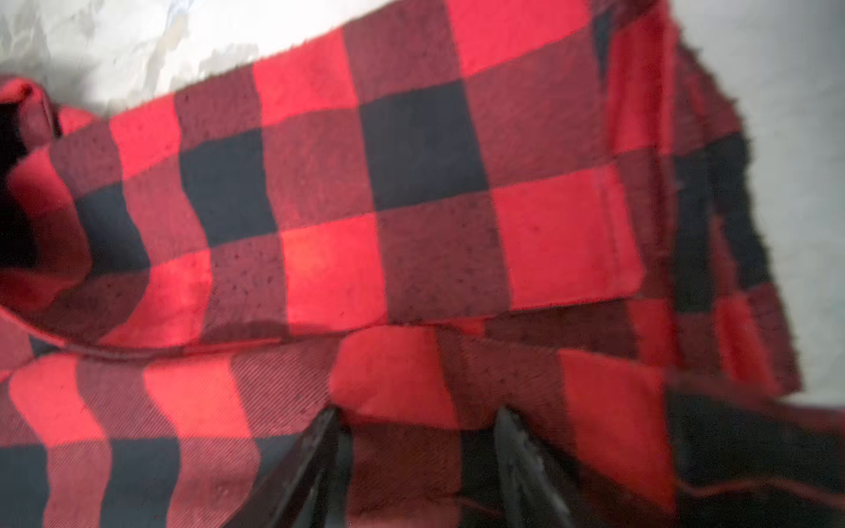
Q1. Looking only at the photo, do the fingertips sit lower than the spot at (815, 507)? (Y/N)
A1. N.

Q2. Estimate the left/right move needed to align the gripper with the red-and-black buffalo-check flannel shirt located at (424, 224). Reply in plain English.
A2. About 0.4 cm right, I think.

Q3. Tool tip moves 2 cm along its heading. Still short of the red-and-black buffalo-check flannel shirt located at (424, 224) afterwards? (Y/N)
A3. Y

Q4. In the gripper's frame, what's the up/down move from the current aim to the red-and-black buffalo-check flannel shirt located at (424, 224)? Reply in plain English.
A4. You need 5.1 cm up.

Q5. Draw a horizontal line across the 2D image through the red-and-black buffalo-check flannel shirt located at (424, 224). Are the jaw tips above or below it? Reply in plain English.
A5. In the 2D image, the jaw tips are below the red-and-black buffalo-check flannel shirt located at (424, 224).

